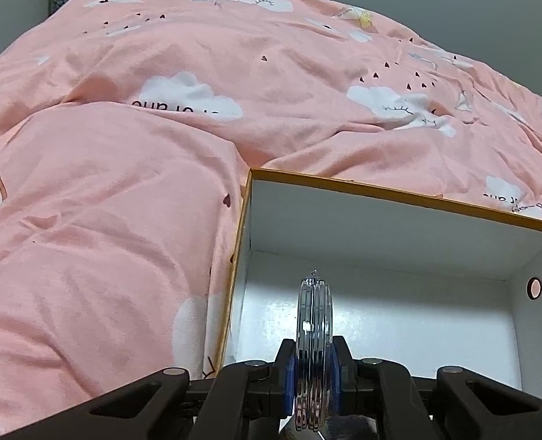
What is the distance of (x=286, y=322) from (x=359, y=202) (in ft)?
0.42

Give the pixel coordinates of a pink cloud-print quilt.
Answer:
(116, 176)

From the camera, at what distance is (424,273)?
36.2 centimetres

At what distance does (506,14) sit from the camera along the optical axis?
1642 mm

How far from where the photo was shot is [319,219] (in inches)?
12.37

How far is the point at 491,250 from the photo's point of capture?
314 mm

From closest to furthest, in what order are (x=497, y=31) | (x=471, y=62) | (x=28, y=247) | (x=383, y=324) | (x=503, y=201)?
(x=28, y=247), (x=383, y=324), (x=503, y=201), (x=471, y=62), (x=497, y=31)

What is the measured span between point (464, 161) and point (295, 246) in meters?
0.40

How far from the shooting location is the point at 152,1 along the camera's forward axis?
2.525 feet

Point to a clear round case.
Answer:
(315, 319)

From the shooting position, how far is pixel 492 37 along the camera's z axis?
1771 millimetres

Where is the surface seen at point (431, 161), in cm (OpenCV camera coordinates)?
(23.3, -9.0, 50.4)

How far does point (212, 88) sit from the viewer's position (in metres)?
0.47

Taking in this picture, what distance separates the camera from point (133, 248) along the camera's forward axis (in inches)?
10.62

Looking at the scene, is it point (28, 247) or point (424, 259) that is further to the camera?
point (424, 259)

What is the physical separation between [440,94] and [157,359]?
736 mm

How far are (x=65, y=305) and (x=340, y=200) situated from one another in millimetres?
216

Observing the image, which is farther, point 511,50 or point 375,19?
point 511,50

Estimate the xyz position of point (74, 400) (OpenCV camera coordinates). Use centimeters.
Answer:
(-12.3, 10.4, 18.1)
